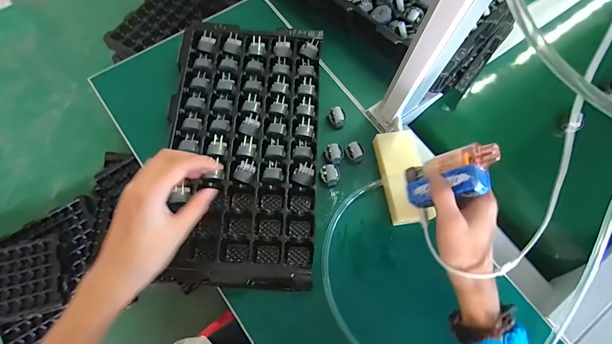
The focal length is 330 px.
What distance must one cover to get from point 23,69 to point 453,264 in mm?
1843

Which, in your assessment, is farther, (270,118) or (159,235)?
(270,118)

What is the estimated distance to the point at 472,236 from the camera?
306 millimetres

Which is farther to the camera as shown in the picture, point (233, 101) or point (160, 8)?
point (160, 8)

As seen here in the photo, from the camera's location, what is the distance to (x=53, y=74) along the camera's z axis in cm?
148.5

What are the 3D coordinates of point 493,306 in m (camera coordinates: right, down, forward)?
(0.174, 0.125, 0.310)

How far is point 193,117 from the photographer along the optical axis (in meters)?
0.447

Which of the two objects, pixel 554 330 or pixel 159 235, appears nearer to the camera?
pixel 159 235

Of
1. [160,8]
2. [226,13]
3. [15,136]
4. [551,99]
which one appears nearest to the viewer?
[551,99]

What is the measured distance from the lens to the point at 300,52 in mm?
486

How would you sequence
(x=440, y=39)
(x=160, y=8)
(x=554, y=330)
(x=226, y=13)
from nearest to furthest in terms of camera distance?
1. (x=440, y=39)
2. (x=554, y=330)
3. (x=226, y=13)
4. (x=160, y=8)

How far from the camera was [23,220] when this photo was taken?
3.785 ft

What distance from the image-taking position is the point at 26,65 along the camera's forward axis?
1.450 m

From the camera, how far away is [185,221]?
0.317 m

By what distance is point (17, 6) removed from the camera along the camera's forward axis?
1445mm

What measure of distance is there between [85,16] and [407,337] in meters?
1.935

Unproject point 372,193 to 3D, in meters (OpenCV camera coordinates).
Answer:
(0.089, 0.028, 0.444)

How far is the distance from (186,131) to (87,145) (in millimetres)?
1021

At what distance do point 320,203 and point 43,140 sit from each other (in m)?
1.280

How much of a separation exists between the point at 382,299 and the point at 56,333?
0.330m

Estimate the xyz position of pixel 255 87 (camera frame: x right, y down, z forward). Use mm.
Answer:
(-70, -117, 464)

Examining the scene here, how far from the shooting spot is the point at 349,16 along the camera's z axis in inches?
18.61

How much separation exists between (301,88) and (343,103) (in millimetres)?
67
